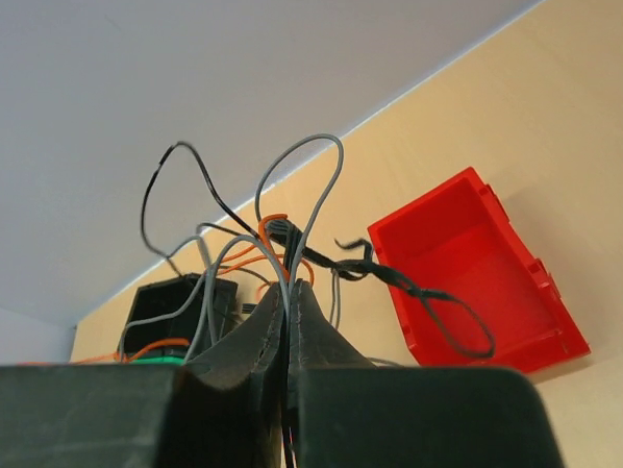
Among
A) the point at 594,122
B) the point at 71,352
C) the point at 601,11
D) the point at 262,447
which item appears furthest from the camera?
the point at 71,352

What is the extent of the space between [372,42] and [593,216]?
34.9cm

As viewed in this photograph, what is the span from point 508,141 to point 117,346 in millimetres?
722

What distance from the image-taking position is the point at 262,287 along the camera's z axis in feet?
1.94

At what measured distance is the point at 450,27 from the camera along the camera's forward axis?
22.15 inches

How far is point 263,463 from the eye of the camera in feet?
0.21

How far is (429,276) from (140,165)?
45.8 cm

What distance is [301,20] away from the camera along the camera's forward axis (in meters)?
0.52

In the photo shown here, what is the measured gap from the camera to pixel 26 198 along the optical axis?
63.1cm

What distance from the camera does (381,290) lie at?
1.555ft

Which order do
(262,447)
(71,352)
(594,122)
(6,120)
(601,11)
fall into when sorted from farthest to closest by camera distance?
(71,352) → (6,120) → (601,11) → (594,122) → (262,447)

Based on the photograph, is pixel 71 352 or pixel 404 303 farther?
pixel 71 352

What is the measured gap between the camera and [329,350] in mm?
85

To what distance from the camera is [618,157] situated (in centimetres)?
39.0

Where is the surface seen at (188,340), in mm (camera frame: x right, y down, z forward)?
(-191, 164, 630)

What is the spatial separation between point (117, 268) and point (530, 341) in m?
0.72

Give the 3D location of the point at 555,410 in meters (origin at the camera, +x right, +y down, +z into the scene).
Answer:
(0.195, 0.141, 0.325)

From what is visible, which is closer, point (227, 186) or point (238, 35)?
point (238, 35)

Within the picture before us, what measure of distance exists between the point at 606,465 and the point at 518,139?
0.32 meters

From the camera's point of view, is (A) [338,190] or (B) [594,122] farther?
(A) [338,190]

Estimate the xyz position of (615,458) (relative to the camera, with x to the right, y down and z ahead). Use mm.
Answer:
(218, 161, 293)

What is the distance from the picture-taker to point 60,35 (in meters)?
0.48

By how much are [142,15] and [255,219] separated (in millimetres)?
324
